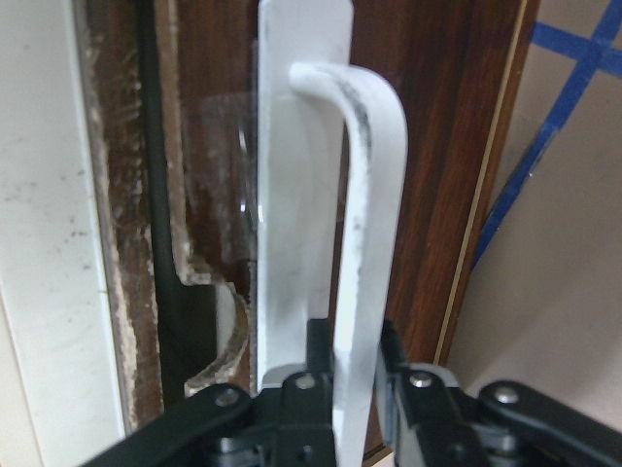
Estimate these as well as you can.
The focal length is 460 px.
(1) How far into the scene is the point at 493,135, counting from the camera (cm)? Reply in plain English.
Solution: It's 23.6 centimeters away.
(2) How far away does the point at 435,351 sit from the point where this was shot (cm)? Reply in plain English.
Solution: The depth is 29.1 centimeters.
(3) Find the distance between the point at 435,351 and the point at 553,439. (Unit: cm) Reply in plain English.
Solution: Around 20.6 centimeters.
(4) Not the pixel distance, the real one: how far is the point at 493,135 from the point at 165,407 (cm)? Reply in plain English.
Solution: approx 19.9 centimeters
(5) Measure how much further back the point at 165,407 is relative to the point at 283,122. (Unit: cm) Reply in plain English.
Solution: Depth difference is 4.9 centimeters.
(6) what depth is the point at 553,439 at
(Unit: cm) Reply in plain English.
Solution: Looks like 9.0 centimeters.
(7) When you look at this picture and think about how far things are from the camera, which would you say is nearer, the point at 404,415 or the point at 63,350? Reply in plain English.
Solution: The point at 404,415 is in front.
